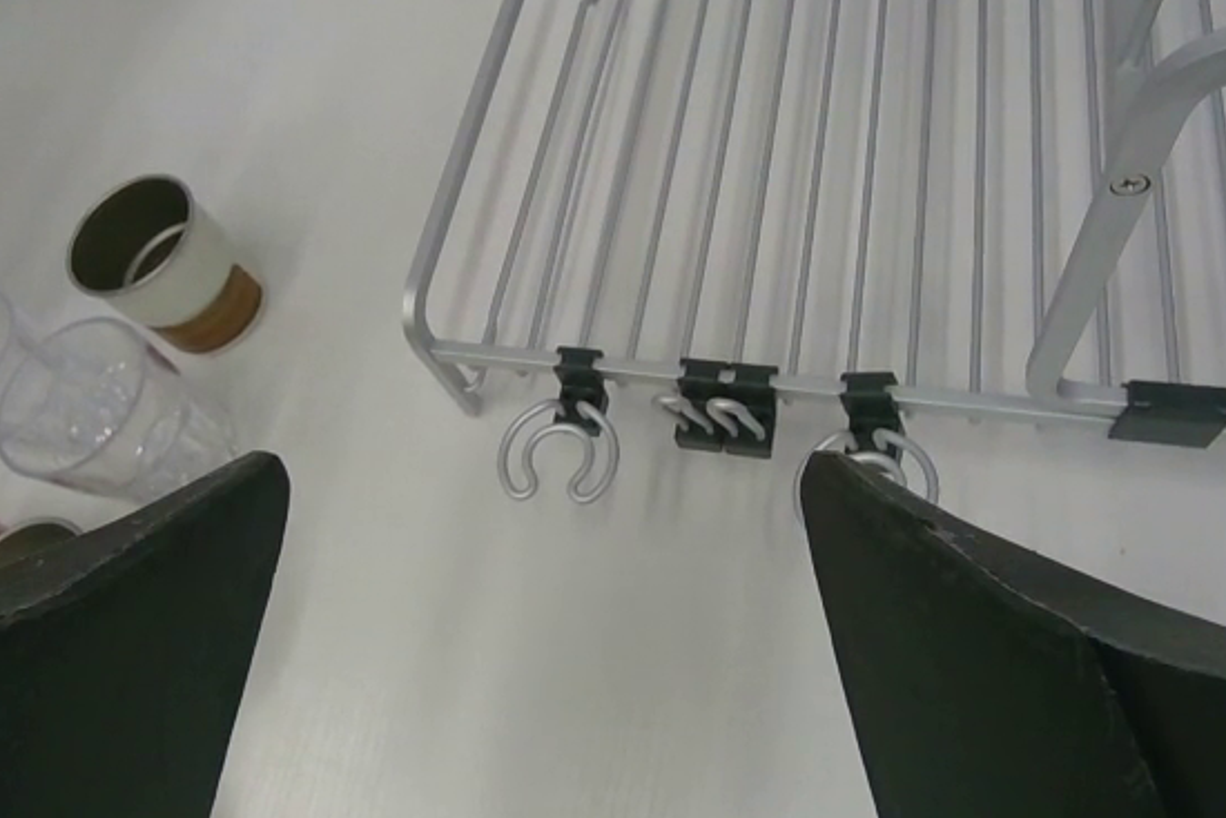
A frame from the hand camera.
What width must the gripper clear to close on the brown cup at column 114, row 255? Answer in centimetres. 6.6 centimetres wide.
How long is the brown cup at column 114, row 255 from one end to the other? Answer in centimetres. Roughly 10.3 centimetres at its longest.
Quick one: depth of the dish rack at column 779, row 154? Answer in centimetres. I'd say 47.6 centimetres.
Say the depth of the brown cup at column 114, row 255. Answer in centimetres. It's roughly 49.1 centimetres from the lens.
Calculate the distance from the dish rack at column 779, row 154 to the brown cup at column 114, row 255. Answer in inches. I'd say 14.8 inches.
